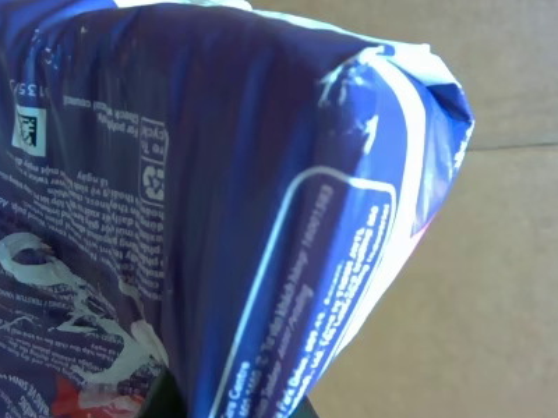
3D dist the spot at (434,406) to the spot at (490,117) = 19.6 cm.
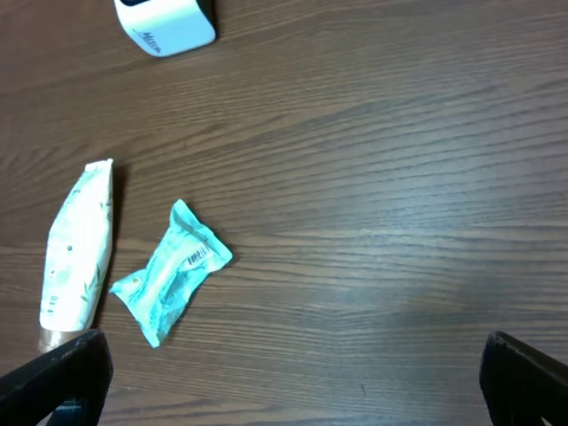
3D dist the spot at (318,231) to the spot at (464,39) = 21.8 cm.
